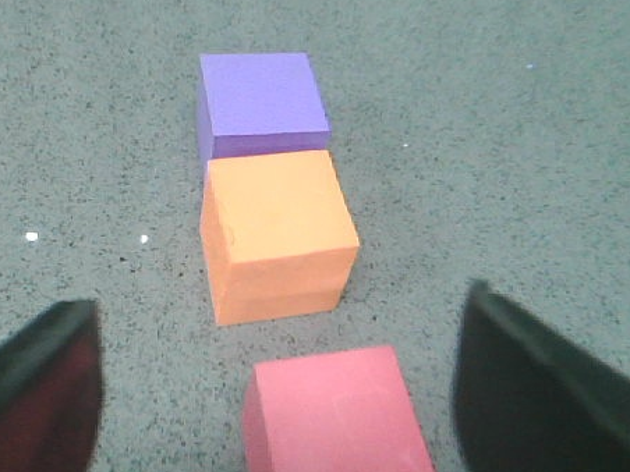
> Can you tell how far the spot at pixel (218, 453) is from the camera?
Approx. 306mm.
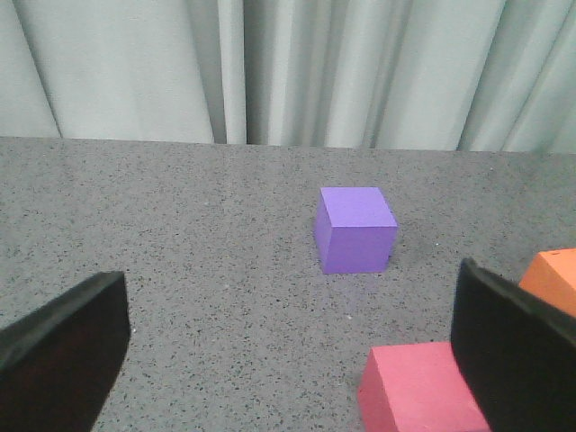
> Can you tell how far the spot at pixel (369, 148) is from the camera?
Approx. 626mm.
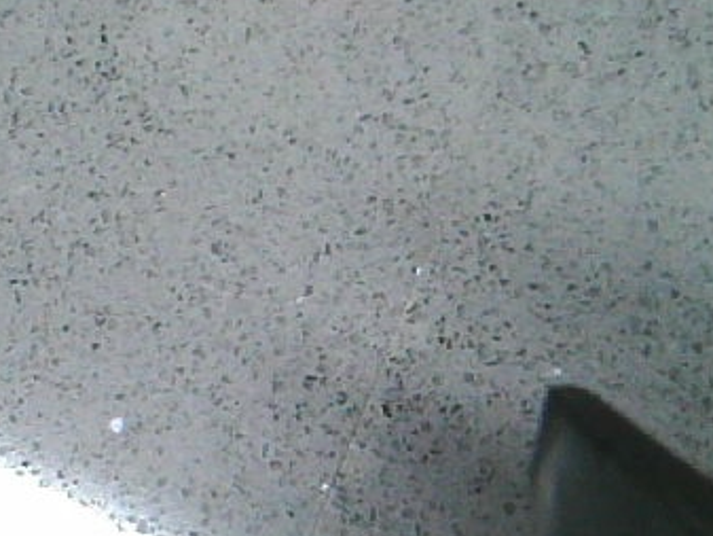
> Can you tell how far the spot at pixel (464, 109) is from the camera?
Approx. 309mm.
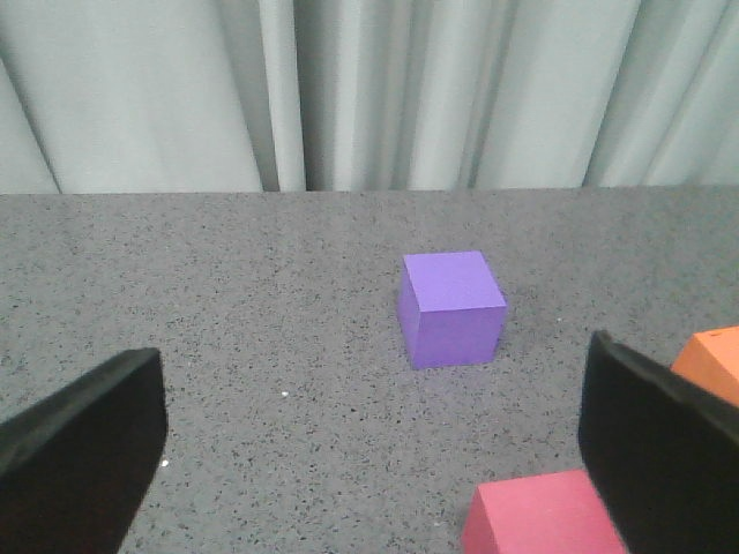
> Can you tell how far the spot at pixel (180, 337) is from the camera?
Approx. 426mm.
